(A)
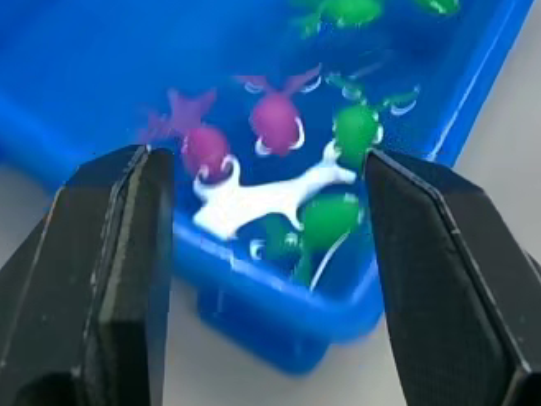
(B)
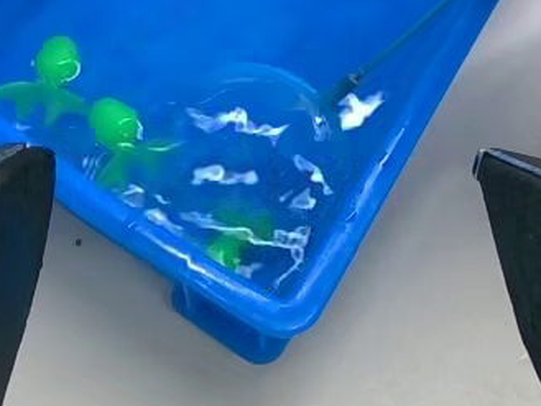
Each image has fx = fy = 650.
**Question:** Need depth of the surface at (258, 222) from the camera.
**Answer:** 24.0 cm.

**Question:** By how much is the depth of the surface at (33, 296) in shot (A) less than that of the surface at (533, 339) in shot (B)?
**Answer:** 2.4 cm.

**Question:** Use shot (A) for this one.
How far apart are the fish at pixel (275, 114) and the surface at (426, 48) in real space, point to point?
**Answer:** 7.3 cm.

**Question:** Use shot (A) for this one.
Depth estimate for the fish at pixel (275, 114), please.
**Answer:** 23.1 cm.

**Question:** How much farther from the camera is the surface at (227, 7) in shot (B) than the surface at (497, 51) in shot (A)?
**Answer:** 7.5 cm.

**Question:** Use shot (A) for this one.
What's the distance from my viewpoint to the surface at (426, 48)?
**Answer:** 25.6 cm.

